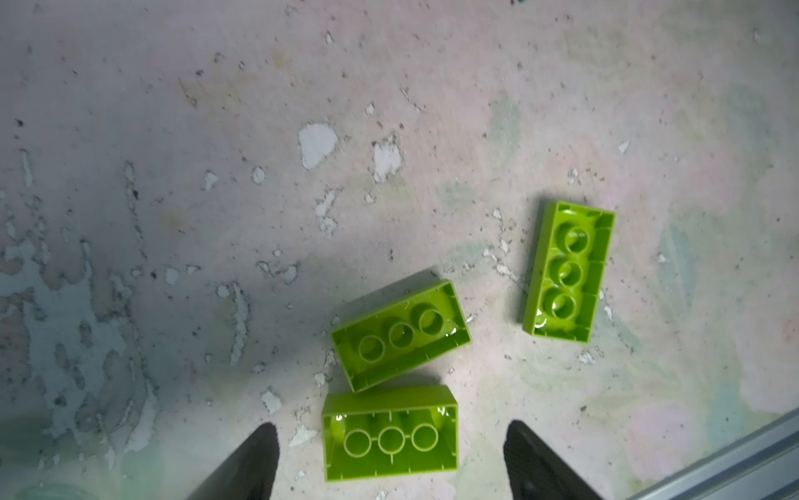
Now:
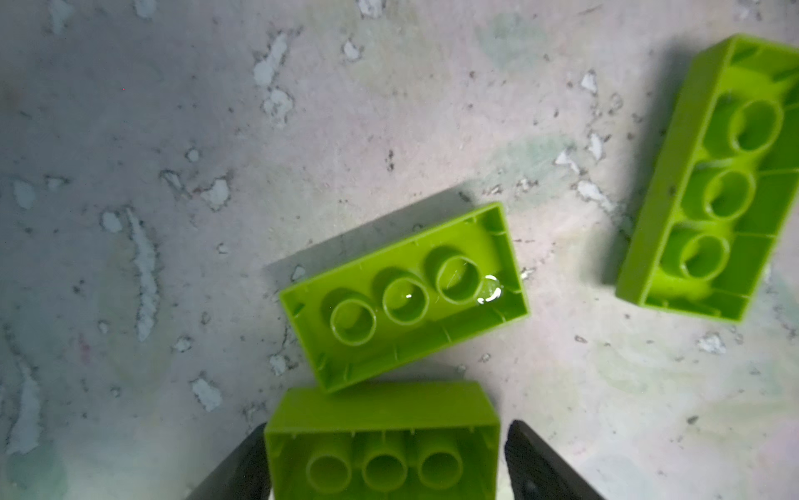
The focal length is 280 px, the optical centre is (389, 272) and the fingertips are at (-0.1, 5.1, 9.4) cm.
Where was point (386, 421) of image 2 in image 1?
[392, 407]
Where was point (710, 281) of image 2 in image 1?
[572, 320]
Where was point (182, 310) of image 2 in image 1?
[260, 345]
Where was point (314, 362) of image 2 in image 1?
[348, 374]
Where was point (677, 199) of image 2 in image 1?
[543, 276]
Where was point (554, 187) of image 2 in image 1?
[484, 268]
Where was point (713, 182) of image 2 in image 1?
[563, 267]
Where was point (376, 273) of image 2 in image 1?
[383, 320]
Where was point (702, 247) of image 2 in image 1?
[565, 300]
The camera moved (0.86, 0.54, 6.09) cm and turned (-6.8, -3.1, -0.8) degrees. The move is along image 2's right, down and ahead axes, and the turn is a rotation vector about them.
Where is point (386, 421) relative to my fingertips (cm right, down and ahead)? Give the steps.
In image 1: (392, 407)
Lens distortion: small
With the camera's turn undone = (392, 407) rotated by (6.8, 3.1, 0.8) degrees = (405, 368)
Shift in y = 368 − 421 = -53 px
Pixels from centre = 368 − 272 = 96 px
Depth = (focal length × move down − pixels from centre × move ahead) / shift = (280 × 0.54 − 96 × 6.09) / (-53) = (151.2 − 584.64) / (-53) = -433.44 / (-53) = 8.2 cm
Right of the camera ≈ -0.1 cm
Down from the camera ≈ 4.0 cm
From the fingertips = (right, down, depth) − fingertips = (-0.1, 4.0, 8.2) − (-0.1, 5.1, 9.4) = (0.0, -1.1, -1.2) cm
Between the fingers? maybe
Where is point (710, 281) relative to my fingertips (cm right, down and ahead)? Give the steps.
In image 1: (572, 320)
Lens distortion: small
With the camera's turn undone = (572, 320) rotated by (6.8, 3.1, 0.8) degrees = (591, 290)
Shift in x = 591 − 710 = -119 px
Pixels from centre = 591 − 389 = 202 px
Depth = (focal length × move right − pixels from centre × move ahead) / shift = (280 × 0.86 − 202 × 6.09) / (-119) = (240.8 − 1230.18) / (-119) = -989.38 / (-119) = 8.3 cm
Right of the camera = (x − centre x) × depth / focal length = (710 − 389) × 8.3 / 280 = 9.5 cm
Down from the camera = (y − centre y) × depth / focal length = (281 − 272) × 8.3 / 280 = 0.3 cm
From the fingertips = (right, down, depth) − fingertips = (9.5, 0.3, 8.3) − (-0.1, 5.1, 9.4) = (9.6, -4.8, -1.1) cm
Between the fingers? no
